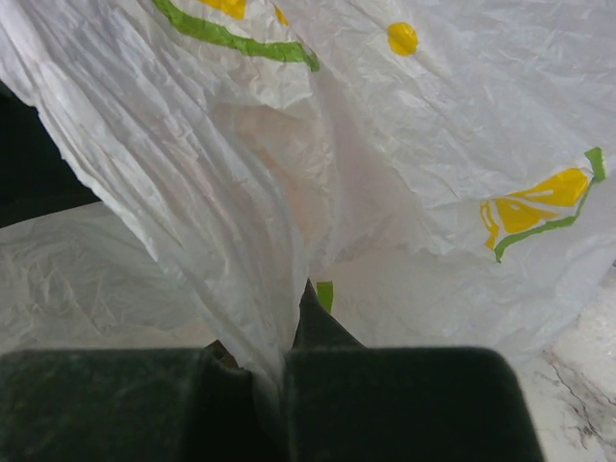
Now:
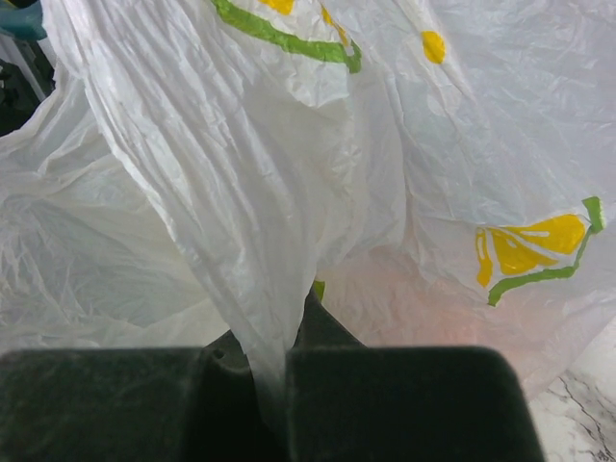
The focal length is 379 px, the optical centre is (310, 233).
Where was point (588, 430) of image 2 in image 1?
[575, 409]
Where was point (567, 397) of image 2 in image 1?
[558, 381]
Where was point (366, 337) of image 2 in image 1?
[398, 324]
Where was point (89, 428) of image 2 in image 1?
on the gripper
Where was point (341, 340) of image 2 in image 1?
on the gripper
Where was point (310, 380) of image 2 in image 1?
on the gripper
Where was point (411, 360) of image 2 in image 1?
on the gripper
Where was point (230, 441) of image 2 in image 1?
on the gripper
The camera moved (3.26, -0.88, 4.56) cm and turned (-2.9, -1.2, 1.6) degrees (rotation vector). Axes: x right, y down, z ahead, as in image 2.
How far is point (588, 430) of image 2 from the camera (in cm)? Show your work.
Same point in image 1: (575, 409)
Lens distortion: small
With the camera's turn undone = (575, 409) rotated by (2.9, 1.2, -1.6) degrees = (586, 381)
Disparity in y = 381 - 430 = -49 px
Pixels from centre = 381 - 233 = 148 px
Depth = (focal length * move down - pixels from centre * move ahead) / disparity = (379 * (-0.88) - 148 * 4.56) / (-49) = (-333.52 - 674.88) / (-49) = -1008.4 / (-49) = 20.6 cm
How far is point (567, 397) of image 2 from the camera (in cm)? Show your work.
Same point in image 1: (558, 381)
Lens distortion: small
With the camera's turn undone = (558, 381) rotated by (2.9, 1.2, -1.6) degrees = (569, 354)
Disparity in y = 354 - 397 = -43 px
Pixels from centre = 354 - 233 = 121 px
Depth = (focal length * move down - pixels from centre * move ahead) / disparity = (379 * (-0.88) - 121 * 4.56) / (-43) = (-333.52 - 551.76) / (-43) = -885.28 / (-43) = 20.6 cm
